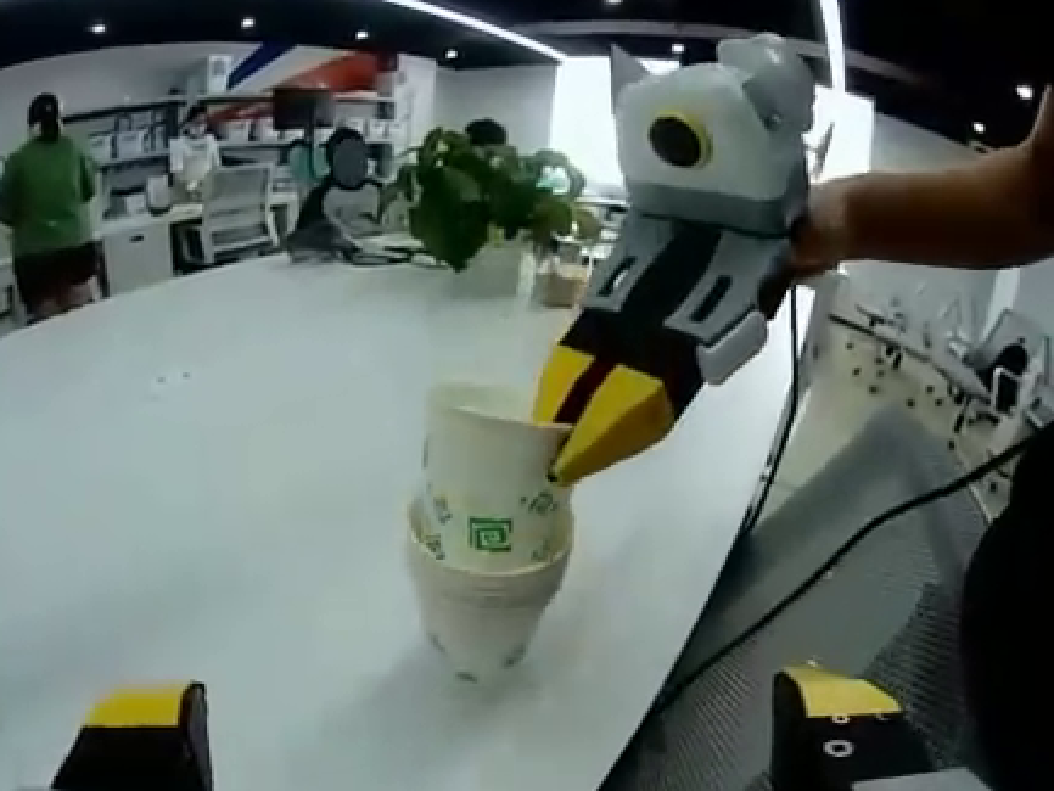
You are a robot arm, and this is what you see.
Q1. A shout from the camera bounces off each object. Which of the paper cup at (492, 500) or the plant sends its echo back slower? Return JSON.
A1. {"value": "the plant"}

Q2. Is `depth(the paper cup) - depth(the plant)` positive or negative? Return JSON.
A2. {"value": "negative"}

